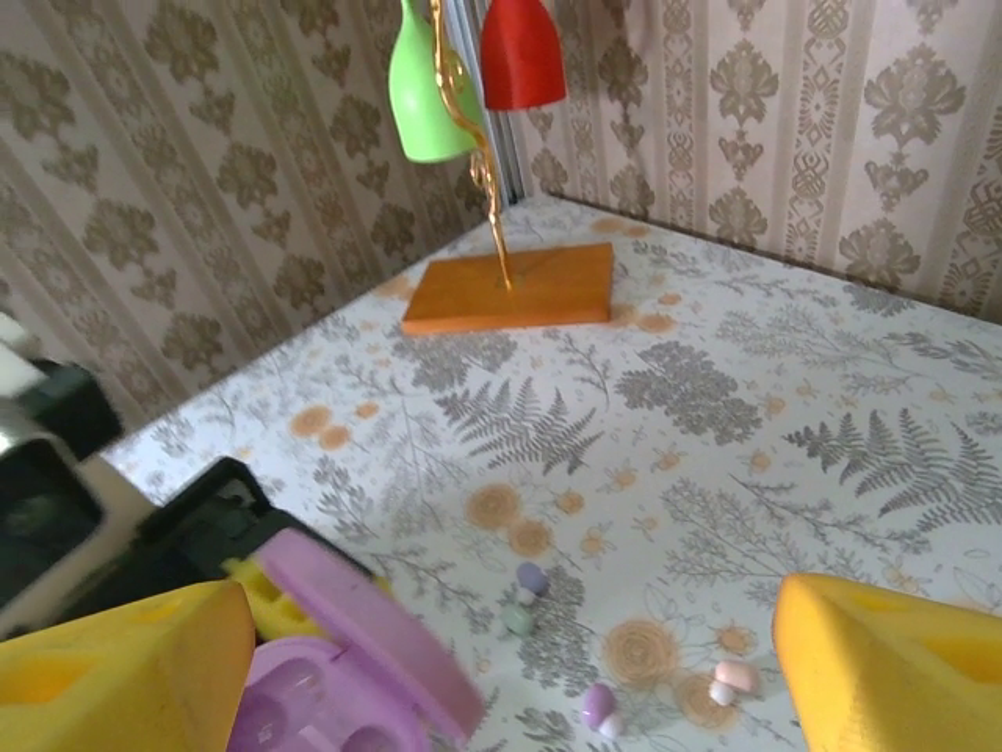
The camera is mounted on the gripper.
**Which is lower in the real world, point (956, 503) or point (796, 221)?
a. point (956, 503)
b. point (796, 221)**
a

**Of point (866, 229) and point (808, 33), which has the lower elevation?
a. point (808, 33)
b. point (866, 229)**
b

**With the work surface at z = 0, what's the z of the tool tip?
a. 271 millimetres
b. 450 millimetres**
a

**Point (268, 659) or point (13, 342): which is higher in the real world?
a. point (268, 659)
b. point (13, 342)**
b

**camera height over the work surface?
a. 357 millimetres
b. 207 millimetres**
a

